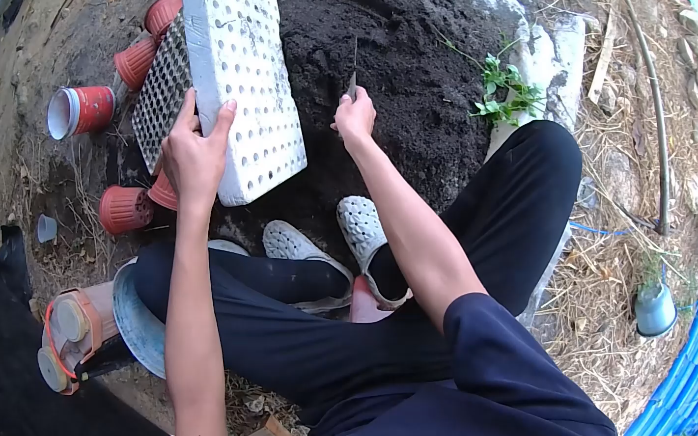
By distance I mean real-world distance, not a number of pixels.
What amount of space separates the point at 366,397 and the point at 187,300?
291mm

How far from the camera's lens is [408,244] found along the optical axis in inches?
15.64

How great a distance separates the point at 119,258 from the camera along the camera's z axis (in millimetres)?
913

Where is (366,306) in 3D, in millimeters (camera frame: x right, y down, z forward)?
(40, 193, 645)

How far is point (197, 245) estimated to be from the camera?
0.32 m

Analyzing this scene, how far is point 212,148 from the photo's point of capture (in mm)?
321

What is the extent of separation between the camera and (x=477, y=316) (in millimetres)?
270

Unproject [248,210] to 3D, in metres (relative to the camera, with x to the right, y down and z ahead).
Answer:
(-0.284, -0.024, 0.831)

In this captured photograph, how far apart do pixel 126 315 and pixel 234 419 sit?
1.881ft

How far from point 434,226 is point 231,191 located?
0.894 ft

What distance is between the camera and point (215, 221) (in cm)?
85.9

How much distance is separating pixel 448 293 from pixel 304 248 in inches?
18.86

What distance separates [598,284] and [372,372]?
830 millimetres

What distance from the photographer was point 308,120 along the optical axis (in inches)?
24.02

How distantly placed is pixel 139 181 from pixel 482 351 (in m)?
1.09

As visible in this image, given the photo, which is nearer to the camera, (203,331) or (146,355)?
(203,331)

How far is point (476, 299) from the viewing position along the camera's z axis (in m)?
0.29

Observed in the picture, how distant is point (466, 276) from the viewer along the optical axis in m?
0.35

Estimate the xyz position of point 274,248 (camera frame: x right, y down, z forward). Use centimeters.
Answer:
(-19.7, 8.0, 78.2)

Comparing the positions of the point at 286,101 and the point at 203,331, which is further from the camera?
the point at 286,101
